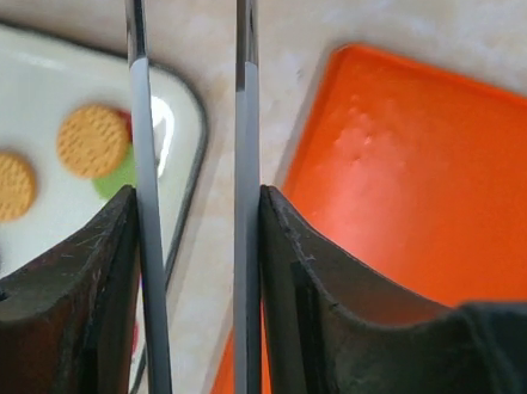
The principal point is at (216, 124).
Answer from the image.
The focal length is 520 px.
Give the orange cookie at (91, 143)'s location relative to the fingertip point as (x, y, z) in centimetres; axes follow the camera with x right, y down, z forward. (-7.9, -0.7, 19.2)
